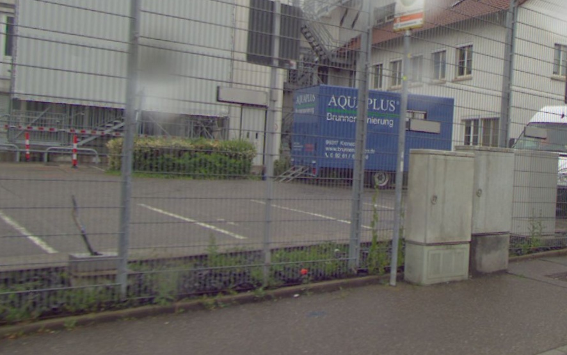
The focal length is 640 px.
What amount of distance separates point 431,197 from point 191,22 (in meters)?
3.03

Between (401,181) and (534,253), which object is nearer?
(401,181)

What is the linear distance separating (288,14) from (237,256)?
235 cm

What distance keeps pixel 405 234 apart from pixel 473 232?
2.53 feet

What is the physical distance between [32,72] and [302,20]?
21.4 m

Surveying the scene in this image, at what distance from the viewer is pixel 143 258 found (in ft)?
19.6

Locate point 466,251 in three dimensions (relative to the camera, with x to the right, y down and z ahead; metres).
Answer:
(2.05, 0.80, 7.03)

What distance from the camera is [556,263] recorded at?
315 inches

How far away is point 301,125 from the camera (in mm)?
19487

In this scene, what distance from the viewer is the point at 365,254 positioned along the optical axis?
7142mm

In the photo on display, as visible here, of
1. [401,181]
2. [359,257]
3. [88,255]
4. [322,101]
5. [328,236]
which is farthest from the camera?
[322,101]

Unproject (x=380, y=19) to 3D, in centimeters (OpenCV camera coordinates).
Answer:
(102, -159, 657)

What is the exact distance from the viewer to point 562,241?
8948mm

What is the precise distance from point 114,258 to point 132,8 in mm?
2021

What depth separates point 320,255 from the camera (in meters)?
6.75

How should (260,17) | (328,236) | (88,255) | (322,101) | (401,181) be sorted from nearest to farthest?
1. (88,255)
2. (260,17)
3. (401,181)
4. (328,236)
5. (322,101)

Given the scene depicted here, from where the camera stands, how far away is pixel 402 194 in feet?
22.8

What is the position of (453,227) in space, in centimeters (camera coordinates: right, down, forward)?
(186, 52, 688)

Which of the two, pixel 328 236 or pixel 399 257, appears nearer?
pixel 399 257

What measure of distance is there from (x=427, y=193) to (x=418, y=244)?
0.54 meters

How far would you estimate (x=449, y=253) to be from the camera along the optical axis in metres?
6.87

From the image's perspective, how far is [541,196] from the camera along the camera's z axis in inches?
369

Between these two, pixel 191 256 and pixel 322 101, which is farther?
pixel 322 101
